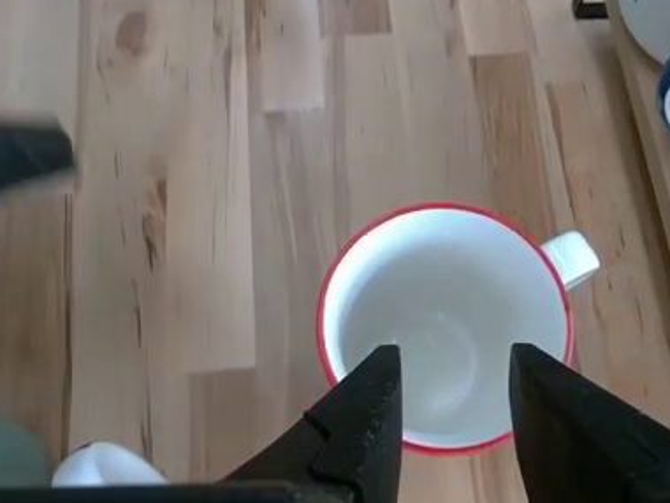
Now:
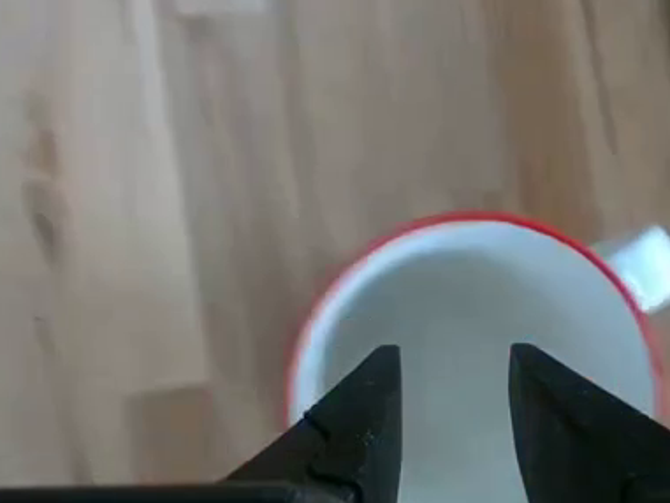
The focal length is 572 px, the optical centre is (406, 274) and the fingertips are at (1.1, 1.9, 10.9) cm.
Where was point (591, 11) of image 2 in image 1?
[559, 120]
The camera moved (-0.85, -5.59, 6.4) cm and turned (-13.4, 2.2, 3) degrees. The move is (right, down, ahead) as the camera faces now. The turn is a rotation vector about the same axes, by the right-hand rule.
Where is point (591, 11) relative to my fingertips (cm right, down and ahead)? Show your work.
Same point in image 1: (559, 120)
Lens distortion: small
Without the rotation = (559, 120) rotated by (13.4, -2.2, -3) degrees = (537, -42)
Disparity in x = 537 - 591 = -54 px
Pixels from centre = 537 - 406 = 131 px
Depth = (focal length * move right - pixels from centre * move ahead) / disparity = (572 * (-0.85) - 131 * 6.4) / (-54) = (-486.2 - 838.4) / (-54) = -1324.6 / (-54) = 24.5 cm
Right of the camera = (x - centre x) * depth / focal length = (591 - 406) * 24.5 / 572 = 7.9 cm
Down from the camera = (y - centre y) * depth / focal length = (11 - 274) * 24.5 / 572 = -11.3 cm
From the fingertips = (right, down, depth) - fingertips = (7.9, -11.3, 24.5) - (1.1, 1.9, 10.9) = (6.8, -13.2, 13.6) cm
Between the fingers? no
